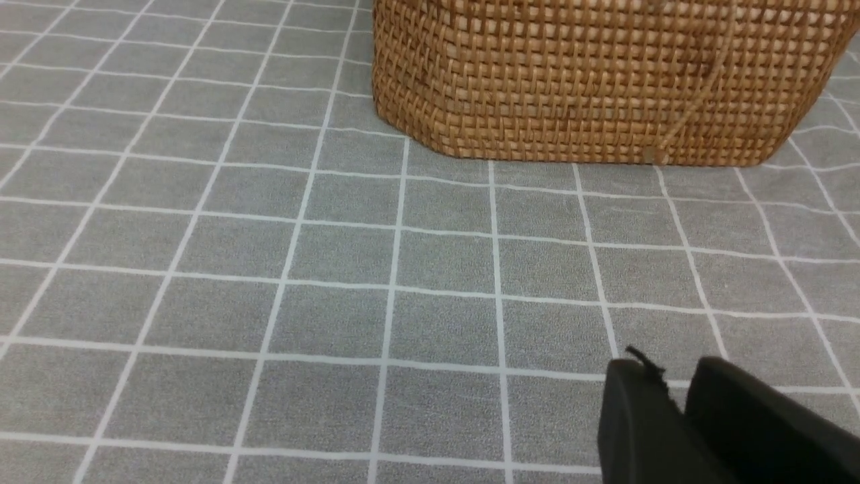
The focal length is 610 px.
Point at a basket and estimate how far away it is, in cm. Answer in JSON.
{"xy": [605, 74], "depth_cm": 30.3}
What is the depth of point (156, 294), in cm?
25.3
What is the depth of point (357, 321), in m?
0.253
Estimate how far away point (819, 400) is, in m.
0.246
